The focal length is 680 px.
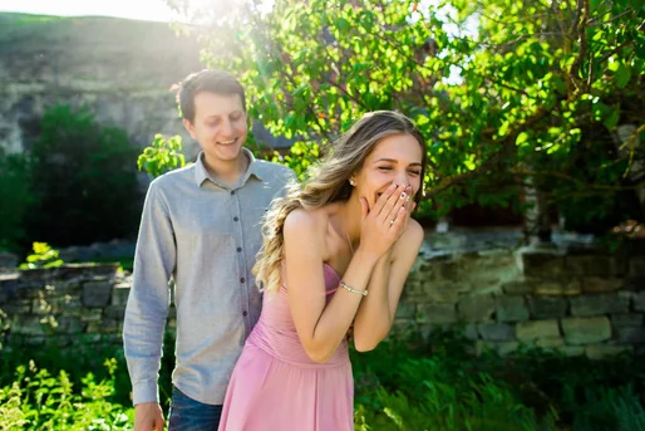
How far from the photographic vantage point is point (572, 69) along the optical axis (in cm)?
361

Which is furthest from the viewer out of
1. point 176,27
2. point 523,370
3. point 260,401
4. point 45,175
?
point 45,175

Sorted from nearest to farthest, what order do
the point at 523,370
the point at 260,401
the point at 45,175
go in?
the point at 260,401 < the point at 523,370 < the point at 45,175

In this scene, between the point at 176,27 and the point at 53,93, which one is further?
the point at 53,93

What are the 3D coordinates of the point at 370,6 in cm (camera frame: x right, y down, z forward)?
(29, -124, 407)

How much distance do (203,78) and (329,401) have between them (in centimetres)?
110

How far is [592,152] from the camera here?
19.2ft

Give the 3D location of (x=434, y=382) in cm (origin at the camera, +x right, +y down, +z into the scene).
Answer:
(82, 121, 496)

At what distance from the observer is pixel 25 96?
19618 millimetres

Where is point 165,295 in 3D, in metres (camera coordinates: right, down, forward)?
(-0.53, 0.27, 2.28)

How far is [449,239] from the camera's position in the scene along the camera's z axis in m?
10.5

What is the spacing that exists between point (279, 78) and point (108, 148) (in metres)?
14.3

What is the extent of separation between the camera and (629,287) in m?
6.72

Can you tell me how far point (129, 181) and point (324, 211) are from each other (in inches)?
629

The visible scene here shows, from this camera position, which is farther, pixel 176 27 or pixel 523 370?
pixel 523 370

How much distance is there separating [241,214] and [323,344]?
66 centimetres

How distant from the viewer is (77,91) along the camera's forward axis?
65.3 feet

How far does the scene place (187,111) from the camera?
2276 mm

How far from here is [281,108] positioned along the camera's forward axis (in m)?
4.14

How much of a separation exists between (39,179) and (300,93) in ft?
50.6

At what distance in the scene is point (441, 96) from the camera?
15.0ft

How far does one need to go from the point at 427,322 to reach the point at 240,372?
509cm

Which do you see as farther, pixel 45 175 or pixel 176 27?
pixel 45 175
